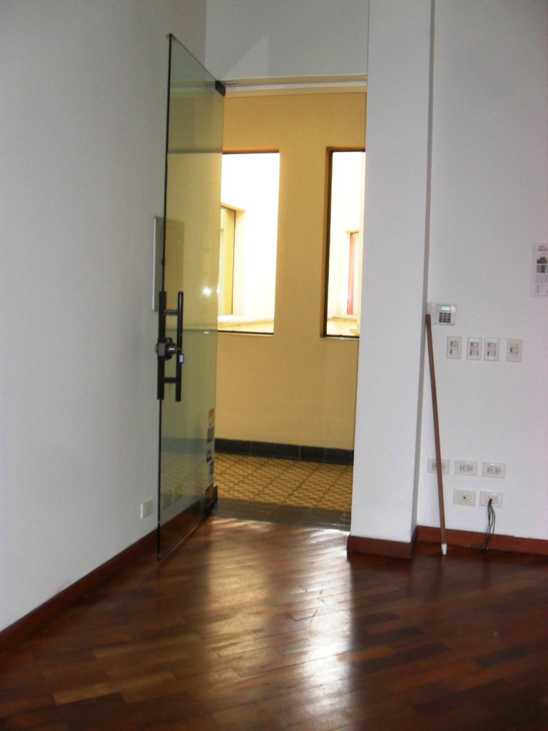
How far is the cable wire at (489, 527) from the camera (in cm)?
383.8
